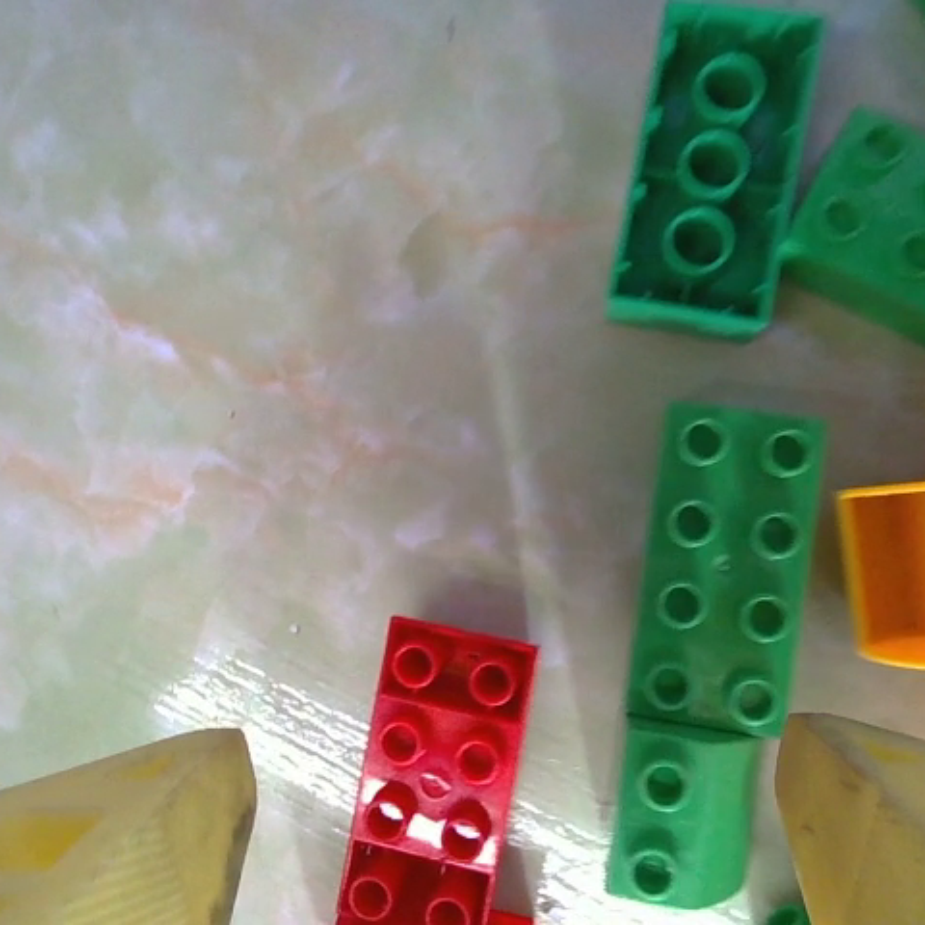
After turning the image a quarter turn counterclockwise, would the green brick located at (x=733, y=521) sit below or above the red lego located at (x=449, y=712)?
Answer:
Above
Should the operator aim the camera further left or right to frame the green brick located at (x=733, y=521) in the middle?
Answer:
Right
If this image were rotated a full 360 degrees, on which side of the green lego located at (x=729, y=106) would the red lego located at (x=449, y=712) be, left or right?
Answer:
Left
